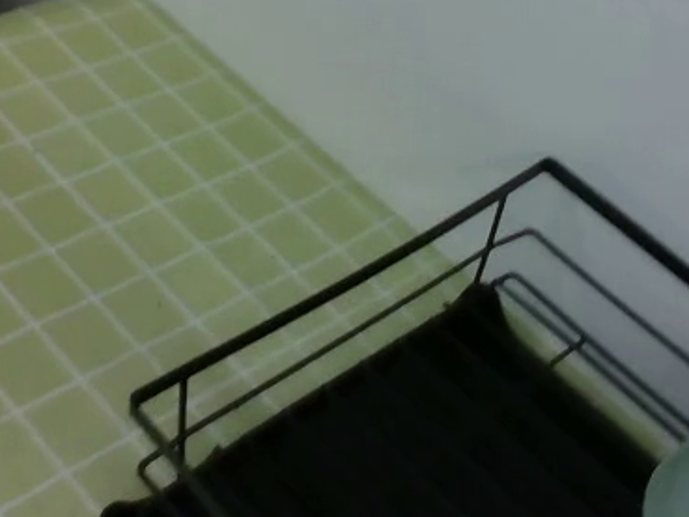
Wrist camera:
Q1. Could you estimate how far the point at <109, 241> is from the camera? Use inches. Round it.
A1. 28 in

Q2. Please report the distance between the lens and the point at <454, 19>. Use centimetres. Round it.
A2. 63 cm

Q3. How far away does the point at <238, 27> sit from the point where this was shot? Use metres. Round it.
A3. 0.80 m

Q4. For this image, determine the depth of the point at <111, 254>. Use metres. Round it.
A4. 0.69 m

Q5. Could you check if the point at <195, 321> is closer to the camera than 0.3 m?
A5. no

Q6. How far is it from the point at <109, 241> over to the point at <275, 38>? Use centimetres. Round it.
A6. 18 cm

